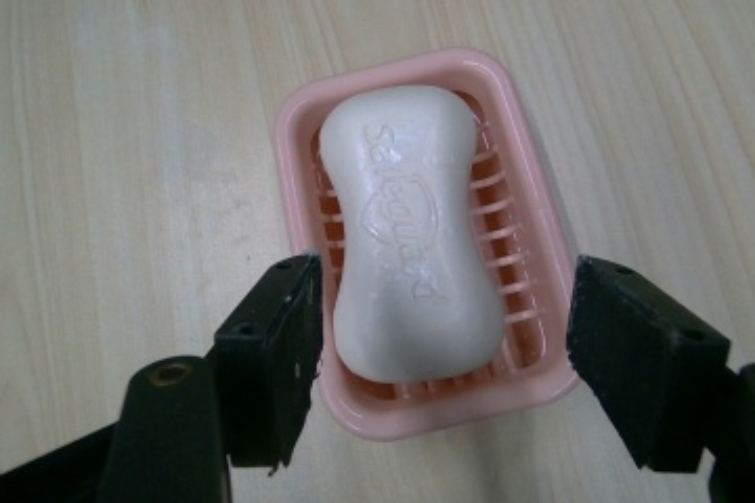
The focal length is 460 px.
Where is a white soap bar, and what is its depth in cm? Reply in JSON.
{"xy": [410, 237], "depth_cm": 12.7}
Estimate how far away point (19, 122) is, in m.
0.201
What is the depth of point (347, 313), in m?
0.132
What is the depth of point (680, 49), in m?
0.185
